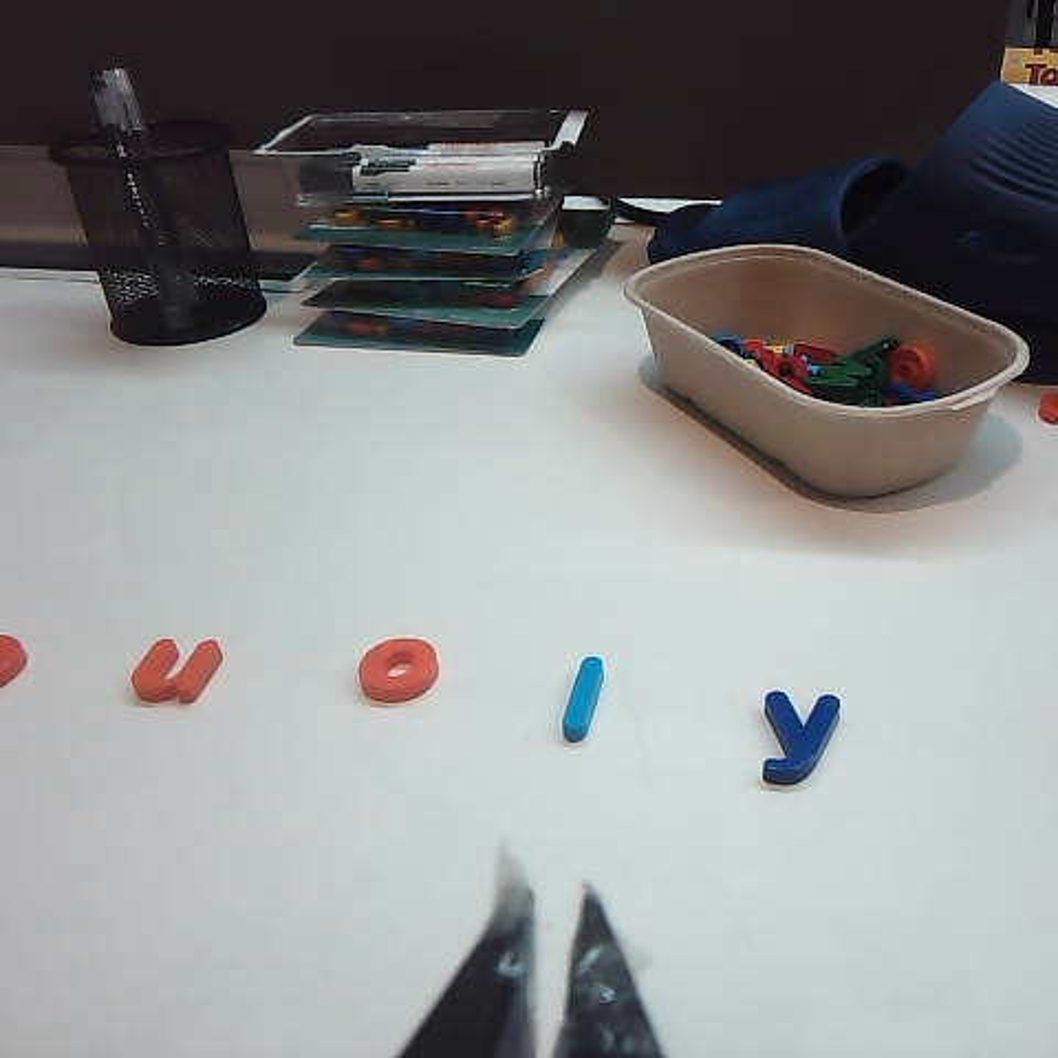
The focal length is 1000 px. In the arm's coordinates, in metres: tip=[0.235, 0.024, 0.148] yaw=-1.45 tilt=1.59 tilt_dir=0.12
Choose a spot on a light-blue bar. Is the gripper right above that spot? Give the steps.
Light-blue bar: at (583, 697)
Spot straight below the gripper: below the picture
Gap right in the picture ≈ -0.017 m
Gap up in the picture ≈ 0.173 m
Picture right, in the arm's axes = (cos(yaw), sin(yaw)) = (cos(-1.45), sin(-1.45)) = (0.121, -0.993)
Picture up, in the arm's axes = (-sin(yaw), cos(yaw)) = (0.993, 0.121)
Move = gap right × picture right + gap up × picture up = -0.017 × (0.121, -0.993) + 0.173 × (0.993, 0.121) = (0.170, 0.038) m
Goal = tip + move = (0.235, 0.024) + (0.170, 0.038) = (0.405, 0.062) m
Length of the move = √(0.170² + 0.038²) = 0.174 m
Lined up (within 0.02 m)? 0.174 ≥ 0.02, so no
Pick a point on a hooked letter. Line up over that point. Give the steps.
Hooked letter: at (177, 671)
Spot straight below the gripper: below the picture
Gap right in the picture ≈ -0.149 m
Gap up in the picture ≈ 0.189 m
Picture right, in the arm's axes = (cos(yaw), sin(yaw)) = (cos(-1.45), sin(-1.45)) = (0.121, -0.993)
Picture up, in the arm's axes = (-sin(yaw), cos(yaw)) = (0.993, 0.121)
Move = gap right × picture right + gap up × picture up = -0.149 × (0.121, -0.993) + 0.189 × (0.993, 0.121) = (0.170, 0.171) m
Goal = tip + move = (0.235, 0.024) + (0.170, 0.171) = (0.405, 0.195) m
Length of the move = √(0.170² + 0.171²) = 0.241 m
Lined up before moving (within 0.02 m)? 0.241 ≥ 0.02, so no
